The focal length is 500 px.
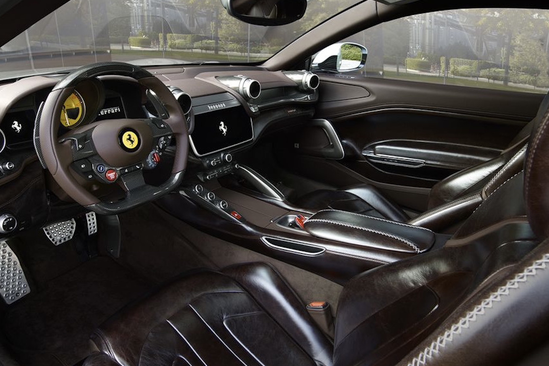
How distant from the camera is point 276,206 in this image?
2359 millimetres

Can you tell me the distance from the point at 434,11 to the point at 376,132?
0.75 meters

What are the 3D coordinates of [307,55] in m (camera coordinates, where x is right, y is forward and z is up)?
(0.20, 3.10, 0.79)

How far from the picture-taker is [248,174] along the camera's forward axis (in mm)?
2594

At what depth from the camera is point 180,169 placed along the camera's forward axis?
73.4 inches

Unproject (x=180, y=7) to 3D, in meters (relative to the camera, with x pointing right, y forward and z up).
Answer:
(-0.57, 3.02, 1.06)

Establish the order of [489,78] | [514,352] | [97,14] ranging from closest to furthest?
1. [514,352]
2. [97,14]
3. [489,78]

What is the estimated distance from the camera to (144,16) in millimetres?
2706

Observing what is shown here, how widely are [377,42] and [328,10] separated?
1.31 ft

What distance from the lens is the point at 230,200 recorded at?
243cm

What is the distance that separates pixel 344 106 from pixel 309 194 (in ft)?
2.29

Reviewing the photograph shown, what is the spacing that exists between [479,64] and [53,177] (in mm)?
2357

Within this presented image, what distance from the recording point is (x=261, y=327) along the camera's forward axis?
159 cm

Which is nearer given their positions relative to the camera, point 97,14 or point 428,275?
point 428,275

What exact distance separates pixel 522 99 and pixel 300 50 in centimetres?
128

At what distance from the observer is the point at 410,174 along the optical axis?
9.58ft

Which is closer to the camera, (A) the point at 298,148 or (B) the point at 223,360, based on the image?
(B) the point at 223,360

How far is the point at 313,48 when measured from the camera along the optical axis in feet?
10.0

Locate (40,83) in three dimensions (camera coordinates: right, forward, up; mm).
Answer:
(-777, 1648, 331)

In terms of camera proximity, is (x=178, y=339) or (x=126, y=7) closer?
(x=178, y=339)

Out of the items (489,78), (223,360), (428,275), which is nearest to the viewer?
(428,275)

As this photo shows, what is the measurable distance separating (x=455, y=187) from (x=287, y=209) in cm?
74

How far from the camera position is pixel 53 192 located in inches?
68.6
